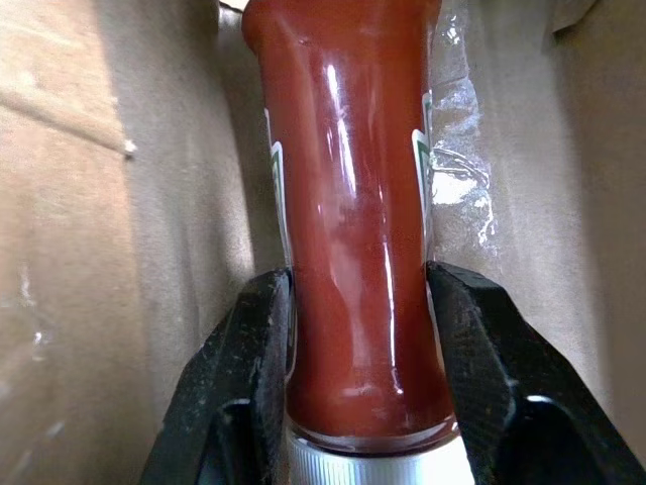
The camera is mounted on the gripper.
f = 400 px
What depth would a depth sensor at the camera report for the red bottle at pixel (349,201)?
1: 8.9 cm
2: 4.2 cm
1

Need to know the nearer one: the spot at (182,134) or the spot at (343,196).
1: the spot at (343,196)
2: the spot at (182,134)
1

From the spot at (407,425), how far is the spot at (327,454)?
1.9 cm

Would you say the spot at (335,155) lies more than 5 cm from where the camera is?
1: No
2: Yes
2

